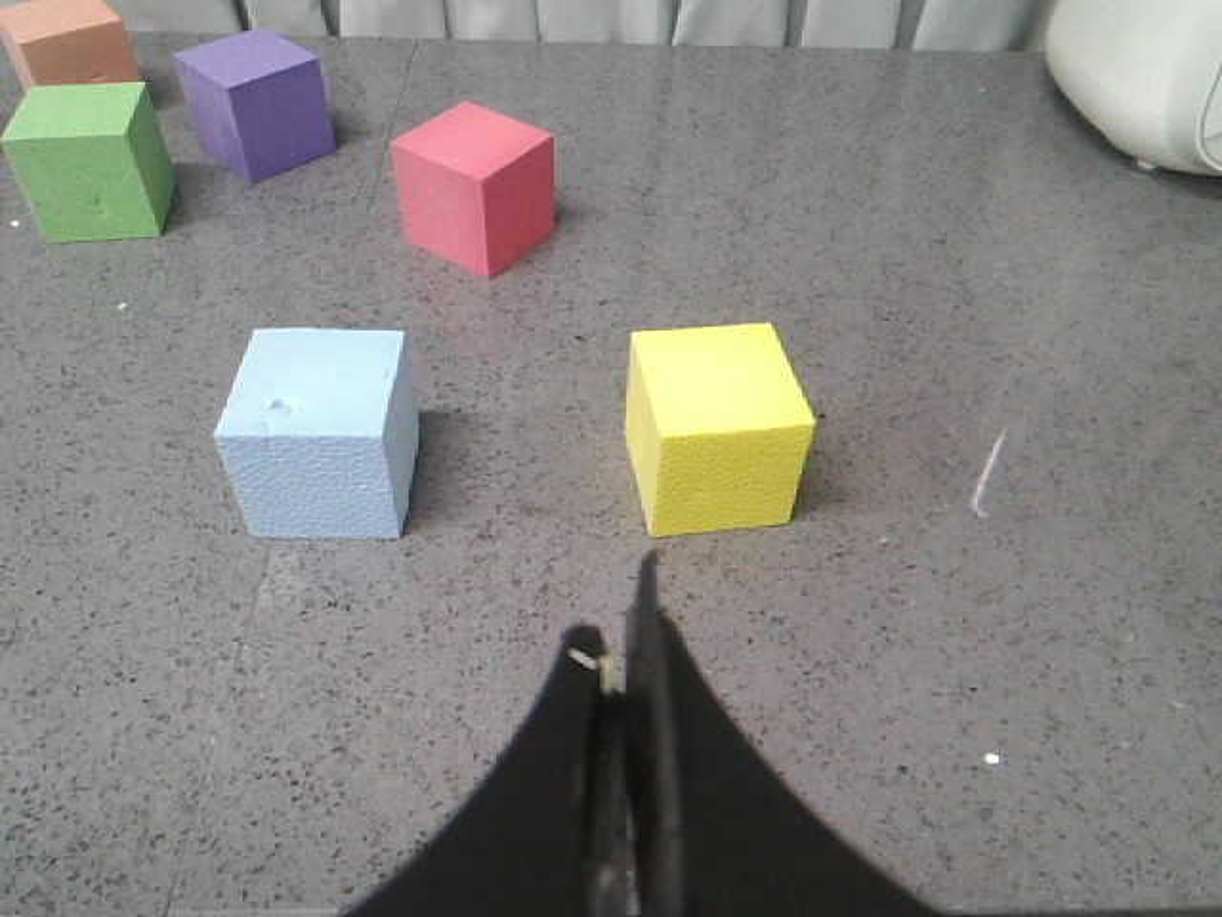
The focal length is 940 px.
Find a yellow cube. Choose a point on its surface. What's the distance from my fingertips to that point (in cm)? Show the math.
Where the fingertips would meet: at (628, 694), depth ≈ 11.7 cm
Yellow cube: at (718, 425), depth ≈ 34.7 cm
Ahead = object depth - fingertip depth = 34.7 - 11.7 = 23.0 cm
Right of the fingertips ≈ 3.9 cm
Down from the fingertips ≈ -3.6 cm
Distance = sqrt(ahead^2 + right^2 + down^2) = sqrt(23.0^2 + 3.9^2 + (-3.6)^2) = 23.6 cm
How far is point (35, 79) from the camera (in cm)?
56.4
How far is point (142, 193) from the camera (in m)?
0.503
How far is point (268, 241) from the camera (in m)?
0.523
